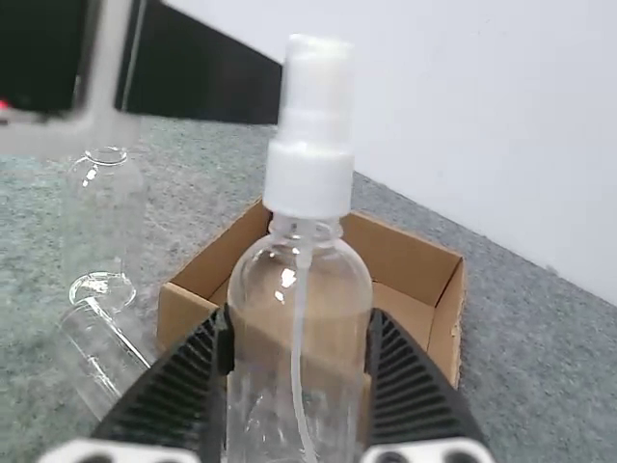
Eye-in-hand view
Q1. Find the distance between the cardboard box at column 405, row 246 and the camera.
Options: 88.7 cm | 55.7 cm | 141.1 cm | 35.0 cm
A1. 35.0 cm

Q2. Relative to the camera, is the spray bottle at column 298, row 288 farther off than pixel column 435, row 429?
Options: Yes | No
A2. Yes

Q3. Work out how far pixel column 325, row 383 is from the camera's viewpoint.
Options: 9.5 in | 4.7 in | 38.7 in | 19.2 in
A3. 4.7 in

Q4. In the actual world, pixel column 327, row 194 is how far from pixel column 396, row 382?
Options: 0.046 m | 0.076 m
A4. 0.046 m

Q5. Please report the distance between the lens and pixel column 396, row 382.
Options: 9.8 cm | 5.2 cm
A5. 9.8 cm

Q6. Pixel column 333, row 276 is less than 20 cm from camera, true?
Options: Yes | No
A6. Yes

